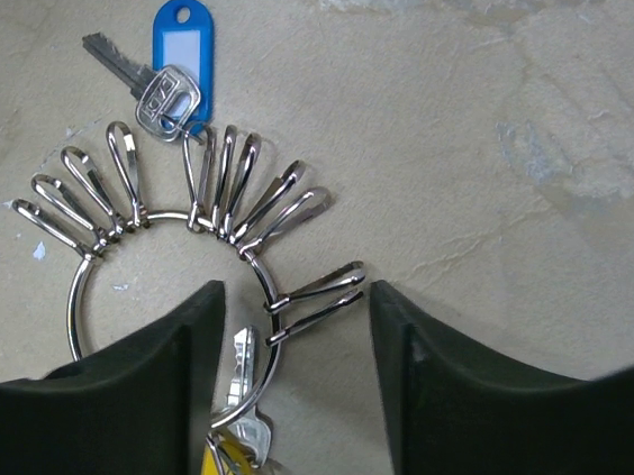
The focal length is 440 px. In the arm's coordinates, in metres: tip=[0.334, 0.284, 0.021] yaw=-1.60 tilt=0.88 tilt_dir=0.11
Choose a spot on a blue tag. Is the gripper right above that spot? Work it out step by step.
Blue tag: pixel (182, 23)
Where the gripper would land: (300, 287)
Offset right in the image ≈ -0.041 m
Offset up in the image ≈ 0.094 m
Image right, in the arm's axes = (cos(yaw), sin(yaw)) = (cos(-1.60), sin(-1.60)) = (-0.029, -1.000)
Image up, in the arm's axes = (-sin(yaw), cos(yaw)) = (1.000, -0.029)
Move = offset right × image right + offset up × image up = -0.041 × (-0.029, -1.000) + 0.094 × (1.000, -0.029) = (0.095, 0.038) m
New position = tip + move = (0.334, 0.284) + (0.095, 0.038) = (0.429, 0.322) m
Length of the move = √(0.095² + 0.038²) = 0.102 m
Lined up (within 0.02 m)? 0.102 ≥ 0.02, so no
